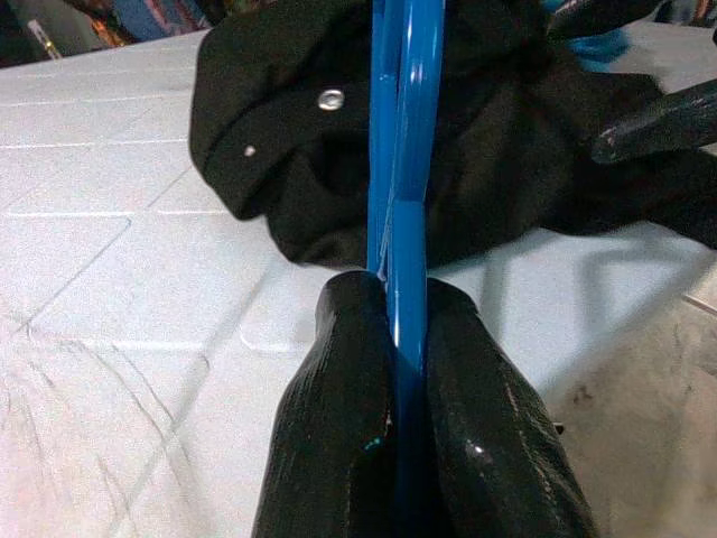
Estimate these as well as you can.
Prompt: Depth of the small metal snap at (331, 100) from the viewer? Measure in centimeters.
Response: approximately 22.2 centimeters

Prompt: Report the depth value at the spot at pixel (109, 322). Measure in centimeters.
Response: approximately 22.0 centimeters

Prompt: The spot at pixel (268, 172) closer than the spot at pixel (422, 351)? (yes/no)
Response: no

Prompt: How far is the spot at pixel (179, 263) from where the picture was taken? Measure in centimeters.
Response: approximately 25.1 centimeters

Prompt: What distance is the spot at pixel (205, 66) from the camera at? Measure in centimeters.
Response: approximately 25.0 centimeters

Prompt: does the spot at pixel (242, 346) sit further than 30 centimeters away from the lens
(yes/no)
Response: no

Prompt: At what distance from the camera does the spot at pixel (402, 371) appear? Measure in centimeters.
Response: approximately 7.1 centimeters

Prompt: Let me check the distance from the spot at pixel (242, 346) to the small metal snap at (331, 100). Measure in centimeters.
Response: approximately 12.5 centimeters

